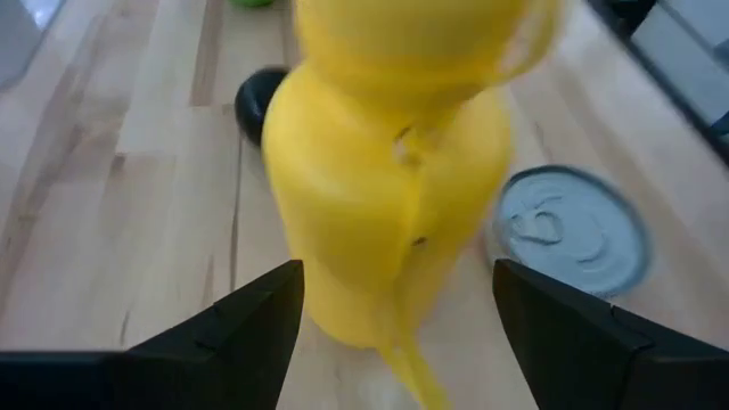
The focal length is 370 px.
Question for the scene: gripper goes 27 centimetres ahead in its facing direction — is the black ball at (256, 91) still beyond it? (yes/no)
no
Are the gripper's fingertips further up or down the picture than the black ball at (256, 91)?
In the picture, the gripper's fingertips appear further down.
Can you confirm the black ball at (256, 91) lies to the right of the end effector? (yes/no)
no
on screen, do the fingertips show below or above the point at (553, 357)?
In the image, the fingertips are above the point at (553, 357).
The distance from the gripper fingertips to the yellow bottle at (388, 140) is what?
The gap between the jaw tips and the yellow bottle at (388, 140) is about 4.3 centimetres.
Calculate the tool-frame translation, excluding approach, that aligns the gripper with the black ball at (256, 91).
To center the black ball at (256, 91) on the tool axis, the gripper moves 8.0 centimetres to the left and 4.5 centimetres up.
